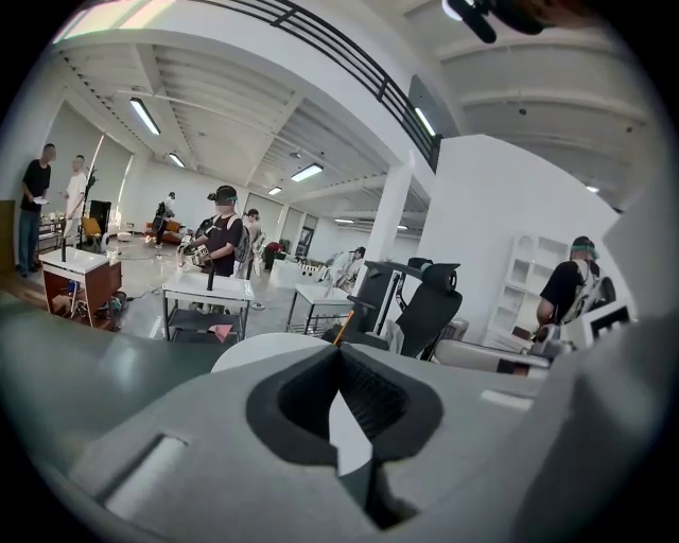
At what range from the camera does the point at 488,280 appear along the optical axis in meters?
1.599

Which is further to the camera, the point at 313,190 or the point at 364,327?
the point at 313,190

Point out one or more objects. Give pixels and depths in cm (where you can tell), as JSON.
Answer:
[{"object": "stick", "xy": [343, 328]}, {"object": "table", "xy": [256, 351], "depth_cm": 44.8}]

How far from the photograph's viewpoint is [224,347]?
45.57 inches

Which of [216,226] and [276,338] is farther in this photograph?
[216,226]

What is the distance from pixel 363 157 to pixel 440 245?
1858mm

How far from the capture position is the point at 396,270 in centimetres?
121.5

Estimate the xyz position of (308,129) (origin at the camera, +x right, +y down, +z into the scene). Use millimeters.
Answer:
(-450, -2033, 1881)

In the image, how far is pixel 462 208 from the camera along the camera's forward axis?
198.0cm

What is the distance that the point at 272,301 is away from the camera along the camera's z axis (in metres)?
2.997

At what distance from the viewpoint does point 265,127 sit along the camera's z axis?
1.849 meters

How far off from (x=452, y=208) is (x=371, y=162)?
1.501 metres

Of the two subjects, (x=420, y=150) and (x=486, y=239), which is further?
(x=420, y=150)

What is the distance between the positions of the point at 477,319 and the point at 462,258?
33.61 inches

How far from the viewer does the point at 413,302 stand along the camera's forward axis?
0.998 m

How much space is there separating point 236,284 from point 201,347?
25.30 inches

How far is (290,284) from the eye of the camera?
13.734ft

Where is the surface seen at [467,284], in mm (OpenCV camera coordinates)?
(1708, 210, 1799)
